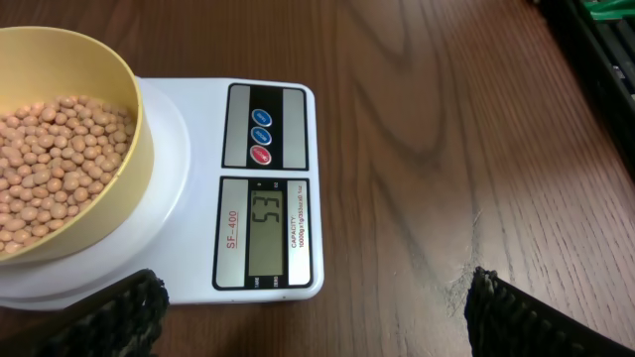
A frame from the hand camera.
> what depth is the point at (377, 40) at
29.1 centimeters.
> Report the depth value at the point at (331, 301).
19.5 centimeters.
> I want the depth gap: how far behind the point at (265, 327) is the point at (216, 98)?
3.8 centimeters.
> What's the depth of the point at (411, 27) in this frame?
30.1 centimeters.
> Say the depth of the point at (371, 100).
26.2 centimeters.
